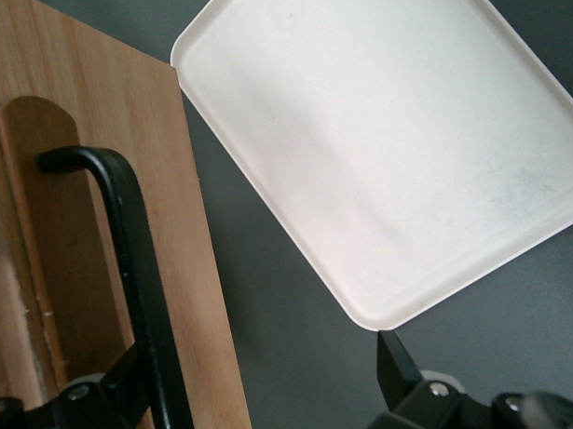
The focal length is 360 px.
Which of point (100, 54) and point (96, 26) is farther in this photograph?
point (96, 26)

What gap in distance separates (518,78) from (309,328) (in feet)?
1.03

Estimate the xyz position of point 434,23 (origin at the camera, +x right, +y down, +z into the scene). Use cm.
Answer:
(13.4, -17.3, 32.0)

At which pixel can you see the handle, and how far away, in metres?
(138, 271), 0.117 metres

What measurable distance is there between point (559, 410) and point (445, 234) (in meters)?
0.27

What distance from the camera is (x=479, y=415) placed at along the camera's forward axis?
0.301 feet

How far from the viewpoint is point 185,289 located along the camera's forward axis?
195 mm

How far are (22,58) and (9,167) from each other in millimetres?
49

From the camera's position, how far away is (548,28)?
0.29 m

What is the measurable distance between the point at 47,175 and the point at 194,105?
0.29 m

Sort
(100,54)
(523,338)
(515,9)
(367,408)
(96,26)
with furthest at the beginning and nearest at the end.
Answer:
(96,26) > (367,408) > (523,338) > (515,9) > (100,54)

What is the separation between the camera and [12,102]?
0.13m

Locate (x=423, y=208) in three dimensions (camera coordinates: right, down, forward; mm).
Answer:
(132, -5, 343)

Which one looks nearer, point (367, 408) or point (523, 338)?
point (523, 338)

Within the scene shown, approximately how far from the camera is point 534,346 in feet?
1.08

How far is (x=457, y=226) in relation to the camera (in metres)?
0.34

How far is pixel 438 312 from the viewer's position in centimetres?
35.2

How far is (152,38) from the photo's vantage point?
1.361ft
